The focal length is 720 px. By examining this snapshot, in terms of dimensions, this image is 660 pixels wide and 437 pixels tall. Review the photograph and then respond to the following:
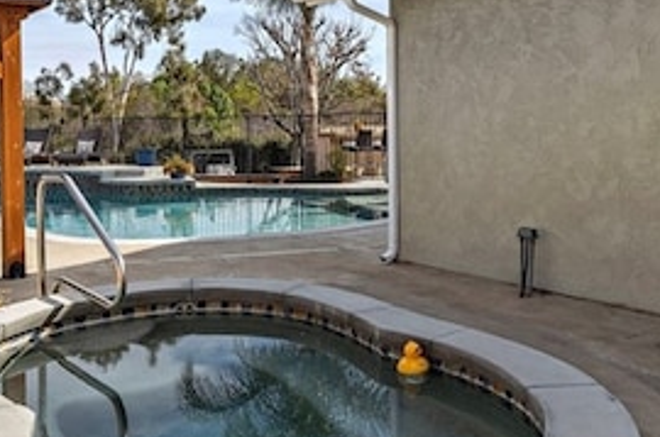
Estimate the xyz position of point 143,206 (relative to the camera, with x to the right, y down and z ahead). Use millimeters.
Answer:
(-4461, -346, 16879)

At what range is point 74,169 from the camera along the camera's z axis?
63.8 feet

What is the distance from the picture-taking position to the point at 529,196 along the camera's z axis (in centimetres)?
701

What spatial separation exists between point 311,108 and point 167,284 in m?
13.5

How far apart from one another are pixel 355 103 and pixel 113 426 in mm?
22054

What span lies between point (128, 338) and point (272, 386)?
1.53 metres

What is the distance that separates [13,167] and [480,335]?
16.8ft

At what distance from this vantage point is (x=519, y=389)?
4368 mm

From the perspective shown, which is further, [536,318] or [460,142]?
[460,142]

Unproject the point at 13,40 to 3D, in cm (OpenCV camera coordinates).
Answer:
(-334, -188, 721)

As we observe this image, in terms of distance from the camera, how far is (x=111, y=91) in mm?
24735

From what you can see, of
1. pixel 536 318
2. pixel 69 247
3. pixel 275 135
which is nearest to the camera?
pixel 536 318

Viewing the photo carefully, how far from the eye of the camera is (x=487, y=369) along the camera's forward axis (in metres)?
4.74

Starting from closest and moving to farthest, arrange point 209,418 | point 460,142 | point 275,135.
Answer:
point 209,418, point 460,142, point 275,135

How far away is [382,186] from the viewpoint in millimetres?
17210

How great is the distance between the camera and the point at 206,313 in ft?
21.6

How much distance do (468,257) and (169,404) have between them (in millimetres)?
3830

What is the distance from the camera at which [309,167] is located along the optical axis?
64.9 ft

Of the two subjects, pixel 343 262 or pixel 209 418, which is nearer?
pixel 209 418

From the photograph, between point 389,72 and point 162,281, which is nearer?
point 162,281

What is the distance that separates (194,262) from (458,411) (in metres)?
4.45

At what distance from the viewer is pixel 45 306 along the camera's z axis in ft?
19.2

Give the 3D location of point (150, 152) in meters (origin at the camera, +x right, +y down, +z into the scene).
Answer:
(-5.49, -2.07, 21.44)
